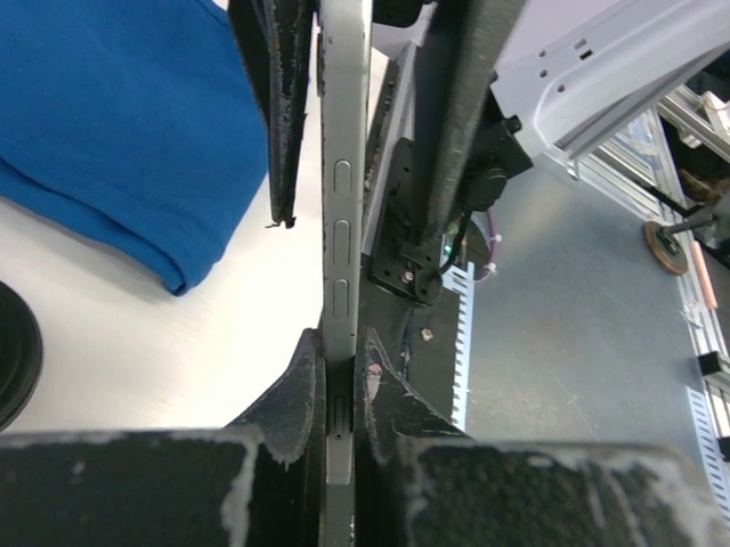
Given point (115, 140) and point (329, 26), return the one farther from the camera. It's point (115, 140).
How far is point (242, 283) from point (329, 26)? roughly 31.5 centimeters
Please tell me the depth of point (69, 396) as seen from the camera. Roughly 28.0 centimeters from the viewpoint.
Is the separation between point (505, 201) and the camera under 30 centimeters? no
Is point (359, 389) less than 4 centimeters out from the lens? no
